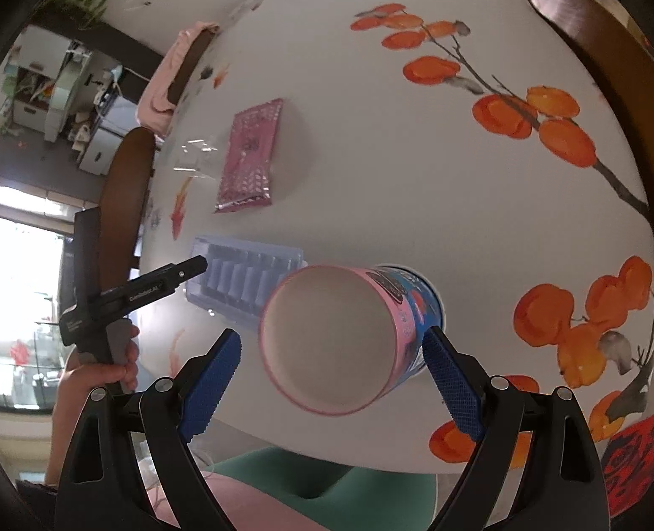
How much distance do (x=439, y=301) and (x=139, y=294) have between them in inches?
10.13

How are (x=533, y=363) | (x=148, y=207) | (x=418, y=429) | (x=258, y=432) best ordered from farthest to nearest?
(x=148, y=207), (x=258, y=432), (x=418, y=429), (x=533, y=363)

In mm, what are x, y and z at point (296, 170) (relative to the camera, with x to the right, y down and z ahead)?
(-32, -101, 261)

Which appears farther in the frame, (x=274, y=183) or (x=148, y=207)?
(x=148, y=207)

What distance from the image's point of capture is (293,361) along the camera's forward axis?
0.369ft

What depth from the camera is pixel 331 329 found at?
0.107 metres

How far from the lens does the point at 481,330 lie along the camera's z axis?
0.163m

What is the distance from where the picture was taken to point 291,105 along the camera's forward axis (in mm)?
284

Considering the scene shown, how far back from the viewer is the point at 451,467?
0.487ft

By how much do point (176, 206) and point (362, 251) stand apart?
337 millimetres

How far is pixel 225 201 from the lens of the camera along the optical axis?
0.937ft

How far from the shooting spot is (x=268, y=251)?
252 mm

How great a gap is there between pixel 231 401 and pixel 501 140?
392mm

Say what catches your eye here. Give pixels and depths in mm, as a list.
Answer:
- paper cup [348,334]: 104 mm

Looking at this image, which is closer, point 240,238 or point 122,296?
point 122,296

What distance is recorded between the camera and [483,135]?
17.7cm

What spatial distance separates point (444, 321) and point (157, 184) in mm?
559

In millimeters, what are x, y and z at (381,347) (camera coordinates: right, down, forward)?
(22, 33, 98)
